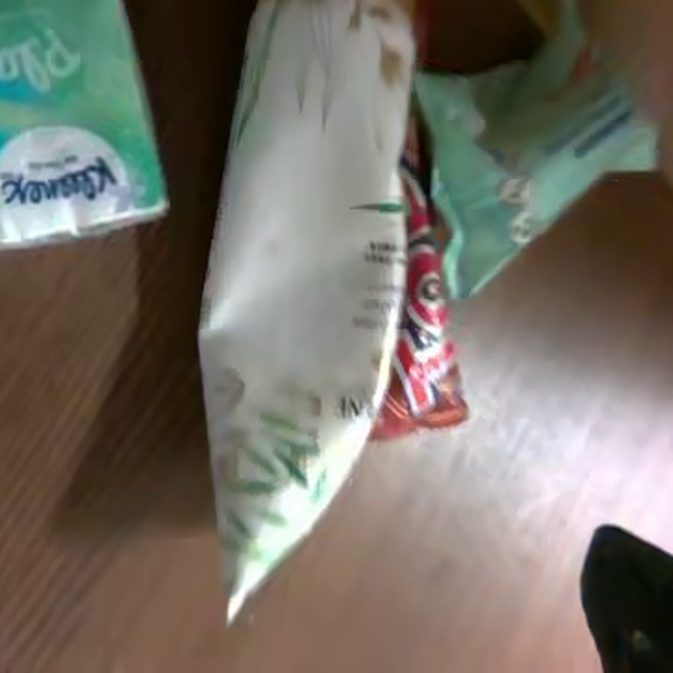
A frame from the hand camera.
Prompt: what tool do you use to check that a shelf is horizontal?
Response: a spirit level

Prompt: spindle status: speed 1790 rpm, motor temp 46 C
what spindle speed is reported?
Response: The spindle speed is 1790 rpm.

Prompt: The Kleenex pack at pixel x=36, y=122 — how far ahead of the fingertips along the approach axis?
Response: The Kleenex pack at pixel x=36, y=122: 87 millimetres.

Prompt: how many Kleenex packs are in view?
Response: There is one Kleenex pack.

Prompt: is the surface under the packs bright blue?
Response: no, it's brown

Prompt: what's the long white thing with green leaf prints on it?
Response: a printed plastic pouch

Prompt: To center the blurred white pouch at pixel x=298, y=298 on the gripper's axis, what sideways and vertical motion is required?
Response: 4 millimetres right and 6 millimetres up, roughly.

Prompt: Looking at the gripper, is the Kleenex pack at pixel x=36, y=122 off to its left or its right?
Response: I'm going with left.

